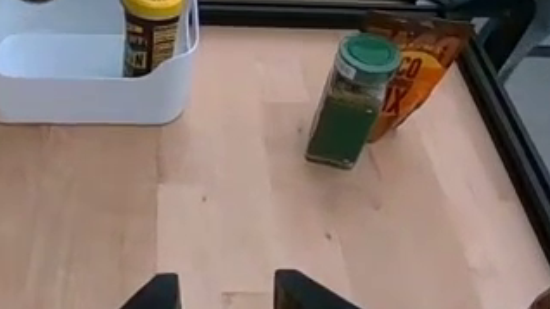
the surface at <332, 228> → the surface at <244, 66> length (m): 0.197
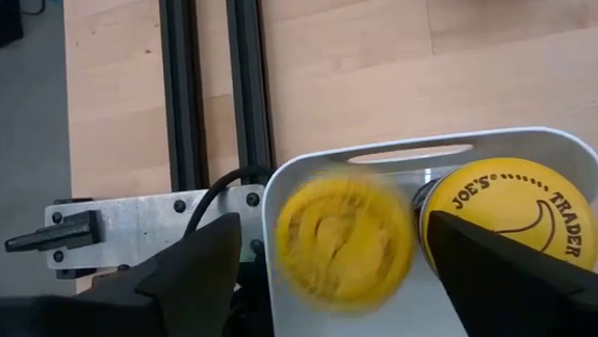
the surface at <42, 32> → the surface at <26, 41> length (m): 0.091
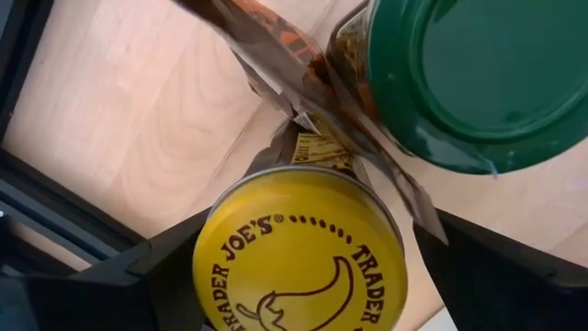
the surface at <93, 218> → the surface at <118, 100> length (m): 0.075
